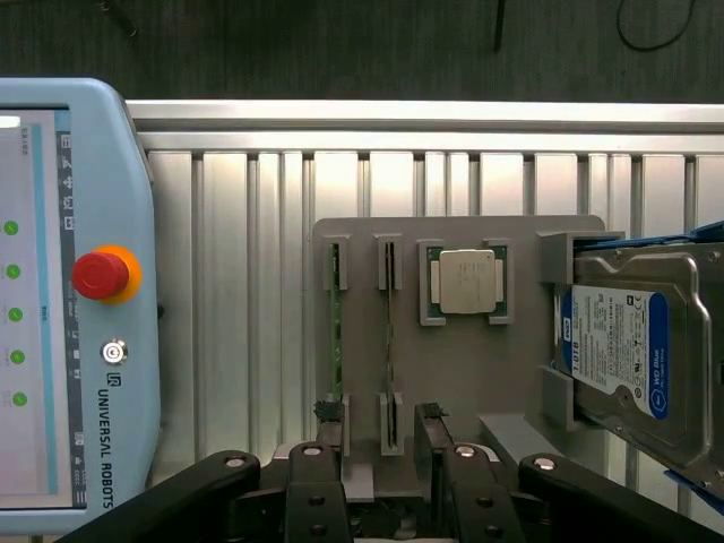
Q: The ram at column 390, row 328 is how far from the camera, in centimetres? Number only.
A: 30.9
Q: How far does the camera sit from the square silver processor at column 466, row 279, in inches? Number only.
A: 11.9
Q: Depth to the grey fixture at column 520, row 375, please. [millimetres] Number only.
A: 317
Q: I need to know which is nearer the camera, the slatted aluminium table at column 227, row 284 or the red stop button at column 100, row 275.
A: red stop button
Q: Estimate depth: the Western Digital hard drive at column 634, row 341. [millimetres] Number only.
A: 221
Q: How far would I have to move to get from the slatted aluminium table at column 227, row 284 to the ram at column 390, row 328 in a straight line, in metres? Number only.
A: 0.121
